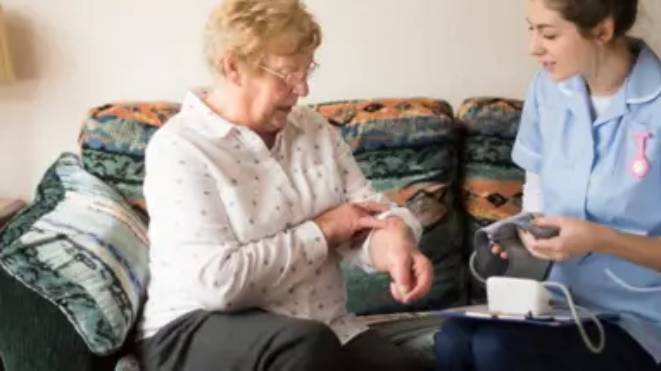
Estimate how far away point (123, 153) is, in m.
2.482
